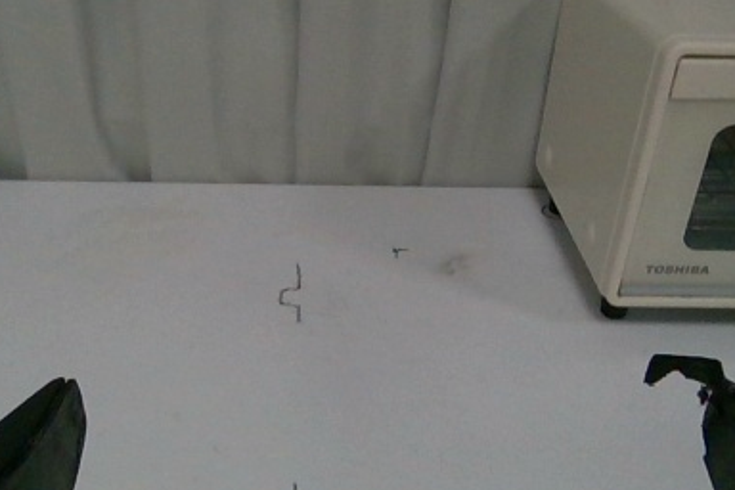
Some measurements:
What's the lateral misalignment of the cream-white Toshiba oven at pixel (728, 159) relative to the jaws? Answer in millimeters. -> 242 millimeters right
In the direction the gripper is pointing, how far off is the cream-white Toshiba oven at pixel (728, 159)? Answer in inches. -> approx. 13.1 inches
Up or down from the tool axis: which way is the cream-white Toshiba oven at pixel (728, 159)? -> down
